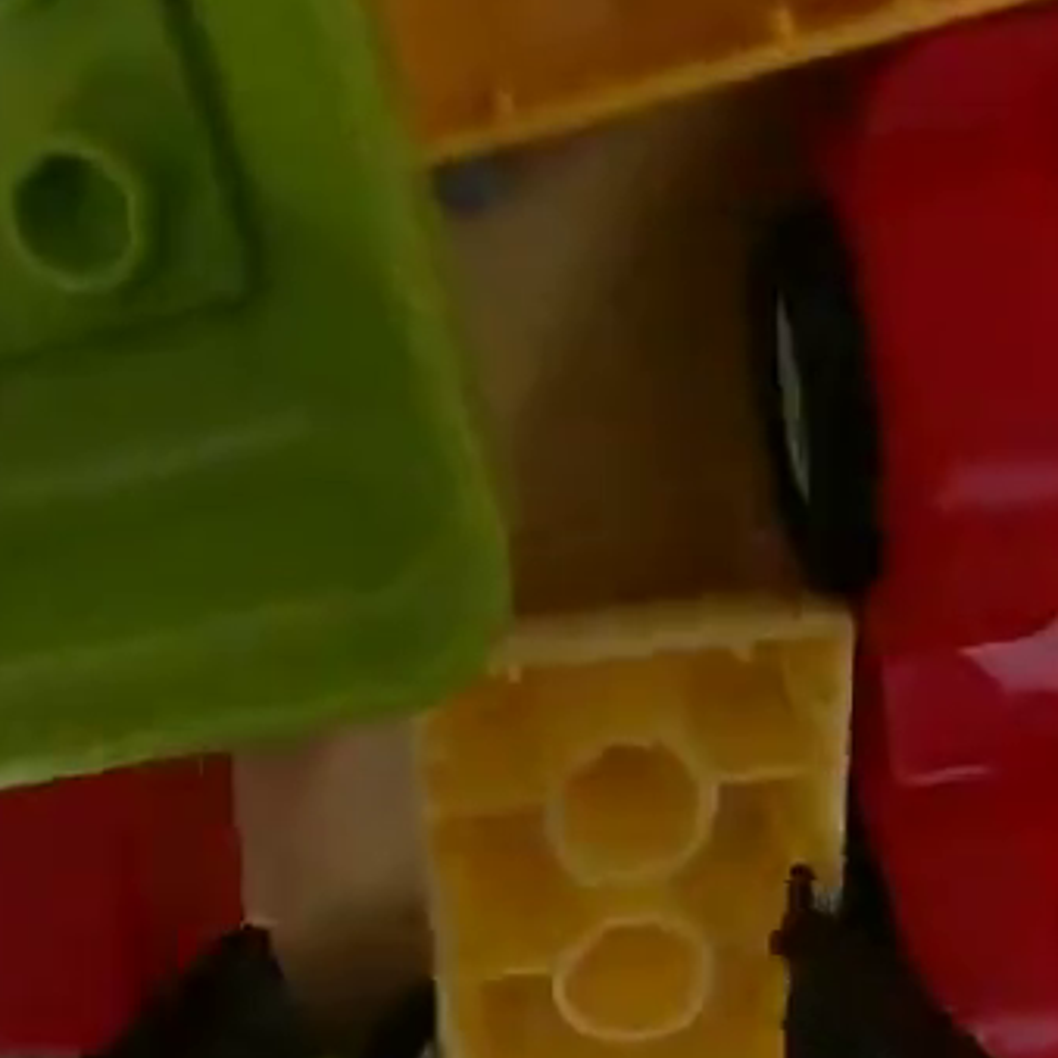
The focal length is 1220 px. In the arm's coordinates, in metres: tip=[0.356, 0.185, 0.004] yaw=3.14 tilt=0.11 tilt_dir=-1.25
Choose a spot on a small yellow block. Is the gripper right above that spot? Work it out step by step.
Small yellow block: at (631, 987)
Where the gripper would land: (535, 984)
Gap right in the picture ≈ 0.007 m
Gap up in the picture ≈ 0.000 m
Picture right, in the arm's axes = (cos(yaw), sin(yaw)) = (cos(3.14), sin(3.14)) = (-1.000, 0.002)
Picture up, in the arm's axes = (-sin(yaw), cos(yaw)) = (-0.002, -1.000)
Move = gap right · picture right + gap up · picture up = 0.007 · (-1.000, 0.002) + 0.000 · (-0.002, -1.000) = (-0.007, 0.000) m
Target = tip + move = (0.356, 0.185) + (-0.007, 0.000) = (0.349, 0.185) m
Length of the move = √((-0.007)² + 0.000²) = 0.007 m
Lined up (within 0.02 m)? 0.007 < 0.02, so yes
